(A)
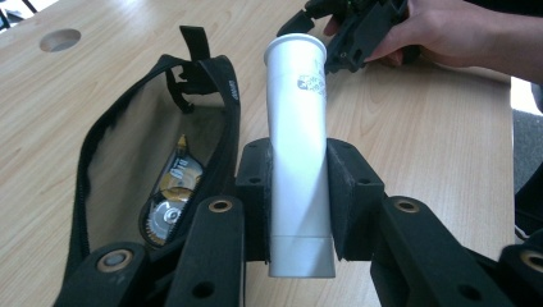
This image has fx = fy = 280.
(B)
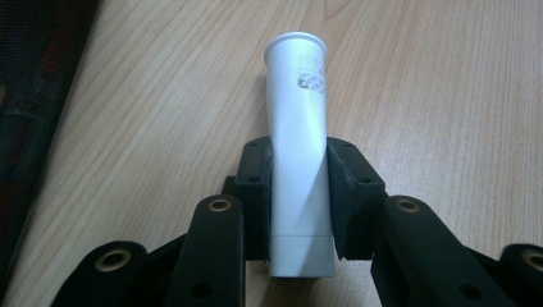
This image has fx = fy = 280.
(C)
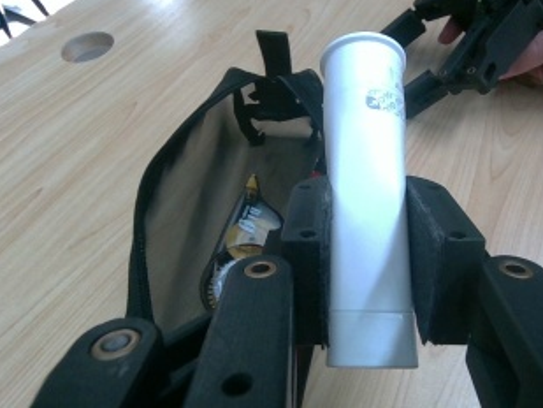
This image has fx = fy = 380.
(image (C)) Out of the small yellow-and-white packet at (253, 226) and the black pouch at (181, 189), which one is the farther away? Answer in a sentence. As for the small yellow-and-white packet at (253, 226) and the black pouch at (181, 189), the farther away is the small yellow-and-white packet.
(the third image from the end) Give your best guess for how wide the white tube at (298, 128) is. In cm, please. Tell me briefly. For the white tube at (298, 128), the width is 1.9 centimetres.
